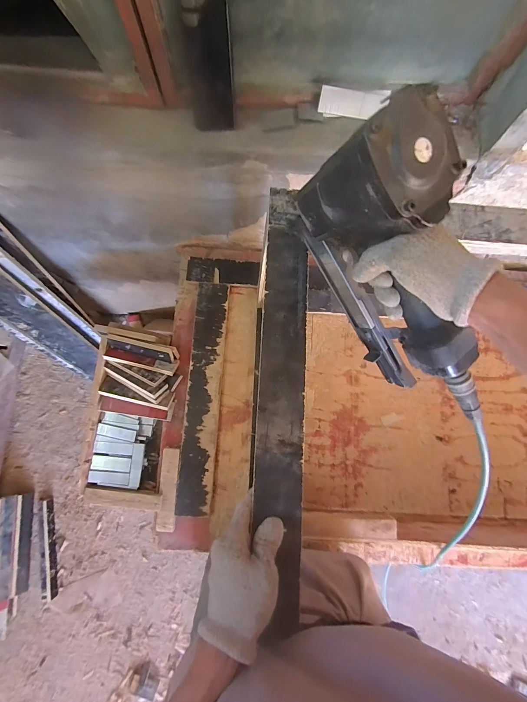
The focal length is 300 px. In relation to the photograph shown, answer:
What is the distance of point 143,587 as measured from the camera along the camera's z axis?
50.27 inches

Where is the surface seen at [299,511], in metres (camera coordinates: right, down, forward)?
(0.043, 0.193, 0.366)

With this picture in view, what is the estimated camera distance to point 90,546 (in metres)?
1.300

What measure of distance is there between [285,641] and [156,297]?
3.829 ft

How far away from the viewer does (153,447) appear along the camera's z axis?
79.6 centimetres

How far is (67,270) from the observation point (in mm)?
1013

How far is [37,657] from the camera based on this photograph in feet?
3.980

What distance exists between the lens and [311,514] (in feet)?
2.017

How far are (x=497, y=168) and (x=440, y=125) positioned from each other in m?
0.506

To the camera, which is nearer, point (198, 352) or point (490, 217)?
point (490, 217)

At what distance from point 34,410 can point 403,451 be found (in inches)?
61.19

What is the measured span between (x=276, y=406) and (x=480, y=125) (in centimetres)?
63.6

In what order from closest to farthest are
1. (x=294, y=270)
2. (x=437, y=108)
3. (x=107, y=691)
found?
(x=437, y=108) < (x=294, y=270) < (x=107, y=691)

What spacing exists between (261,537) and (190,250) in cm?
79.8

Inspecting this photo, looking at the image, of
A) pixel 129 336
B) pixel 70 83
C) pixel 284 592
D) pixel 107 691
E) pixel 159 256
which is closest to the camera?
pixel 284 592

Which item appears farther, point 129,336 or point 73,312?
point 73,312

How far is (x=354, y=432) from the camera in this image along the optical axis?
0.798m

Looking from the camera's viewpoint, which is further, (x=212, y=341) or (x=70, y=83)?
(x=212, y=341)

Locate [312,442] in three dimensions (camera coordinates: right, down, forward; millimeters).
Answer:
(129, 241, 804)

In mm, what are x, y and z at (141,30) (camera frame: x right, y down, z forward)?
(-178, -469, 446)

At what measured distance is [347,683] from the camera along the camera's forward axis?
255 millimetres

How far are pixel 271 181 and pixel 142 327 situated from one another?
104.4cm

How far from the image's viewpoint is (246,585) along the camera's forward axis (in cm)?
30.3
